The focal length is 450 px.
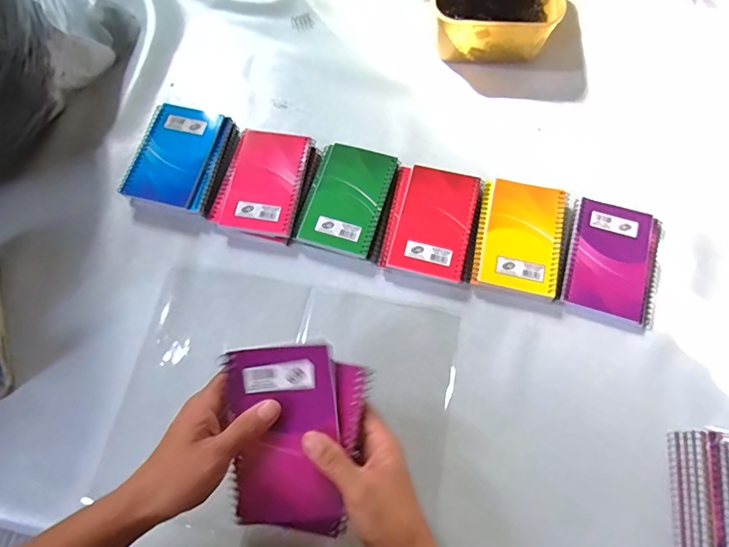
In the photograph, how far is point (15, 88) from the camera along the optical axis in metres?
0.466

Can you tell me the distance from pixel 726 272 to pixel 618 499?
27.7cm

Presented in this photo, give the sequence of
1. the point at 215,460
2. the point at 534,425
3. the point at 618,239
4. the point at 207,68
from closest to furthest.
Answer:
the point at 215,460
the point at 534,425
the point at 618,239
the point at 207,68

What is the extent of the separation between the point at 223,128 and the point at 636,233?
1.628ft

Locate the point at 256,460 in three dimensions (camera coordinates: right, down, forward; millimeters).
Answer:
(-81, 139, 333)

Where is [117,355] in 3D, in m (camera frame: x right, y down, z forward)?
(-0.265, 0.088, 0.477)

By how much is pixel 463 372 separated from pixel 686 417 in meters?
0.219

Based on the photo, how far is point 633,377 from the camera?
1.505 feet

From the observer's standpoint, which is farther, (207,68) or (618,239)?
(207,68)

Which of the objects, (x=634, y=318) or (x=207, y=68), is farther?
(x=207, y=68)

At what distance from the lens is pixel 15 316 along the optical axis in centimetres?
49.3

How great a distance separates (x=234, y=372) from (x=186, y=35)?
48.2cm

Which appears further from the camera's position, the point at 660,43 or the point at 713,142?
the point at 660,43

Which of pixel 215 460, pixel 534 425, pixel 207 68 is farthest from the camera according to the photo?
pixel 207 68

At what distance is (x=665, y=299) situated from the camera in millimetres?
485

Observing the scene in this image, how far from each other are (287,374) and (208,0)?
0.553 metres

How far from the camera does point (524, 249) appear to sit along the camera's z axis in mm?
485

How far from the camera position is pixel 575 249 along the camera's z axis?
49.3cm

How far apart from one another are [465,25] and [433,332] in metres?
0.369

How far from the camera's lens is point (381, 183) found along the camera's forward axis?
0.514 m

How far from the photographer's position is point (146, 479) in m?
0.311

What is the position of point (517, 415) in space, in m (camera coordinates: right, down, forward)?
(0.154, 0.142, 0.447)

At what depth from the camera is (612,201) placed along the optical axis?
0.517m
